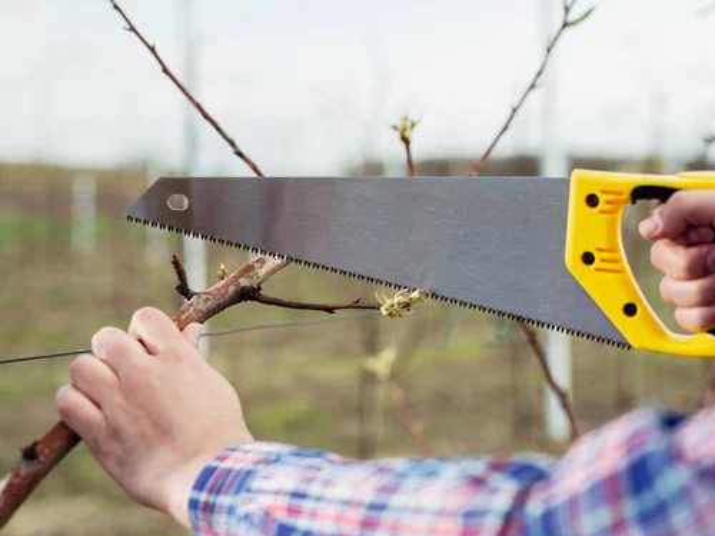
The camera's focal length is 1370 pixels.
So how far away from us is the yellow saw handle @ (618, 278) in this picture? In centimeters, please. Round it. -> 92 centimeters
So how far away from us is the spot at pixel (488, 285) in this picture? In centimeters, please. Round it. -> 99 centimeters
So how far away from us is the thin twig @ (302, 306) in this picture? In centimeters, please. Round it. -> 93 centimeters
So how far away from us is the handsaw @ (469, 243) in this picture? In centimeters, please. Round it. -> 98 centimeters
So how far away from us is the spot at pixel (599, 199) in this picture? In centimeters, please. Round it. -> 90 centimeters
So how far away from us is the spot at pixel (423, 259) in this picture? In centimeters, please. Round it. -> 99 centimeters
